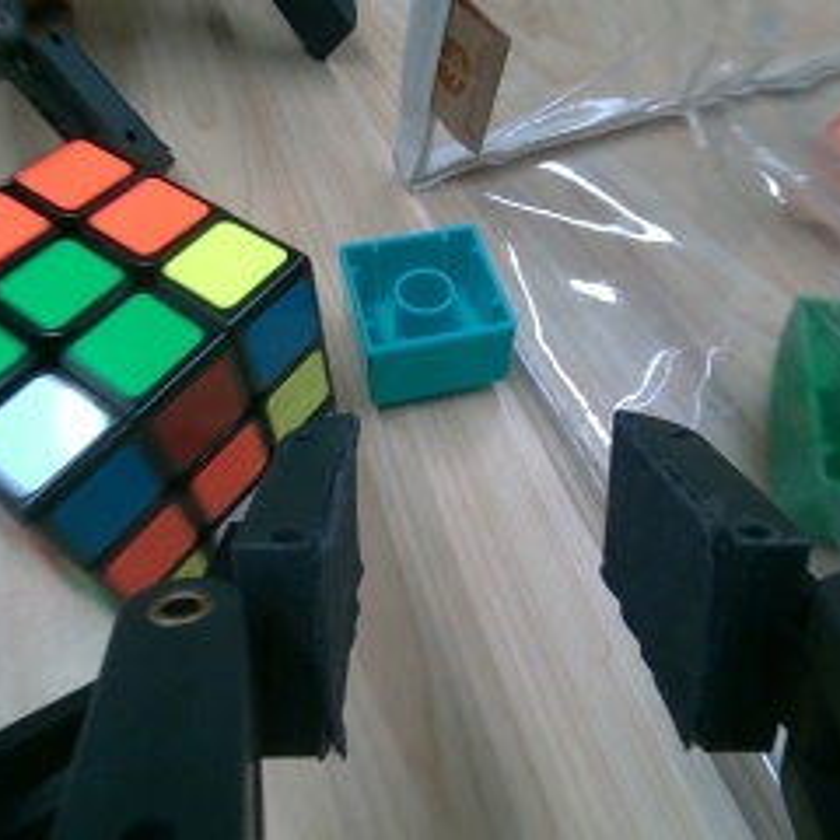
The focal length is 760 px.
Operator: To crop this photo so the cube located at (89, 323) is cut out but the small teal plastic building block located at (432, 309) stays in, which side should be trimmed: left or right?
Robot: Left.
Operator: Using pixel coordinates with the origin at the top-left corner, does the small teal plastic building block located at (432, 309) have a larger x value than the cube located at (89, 323)?
Robot: Yes.
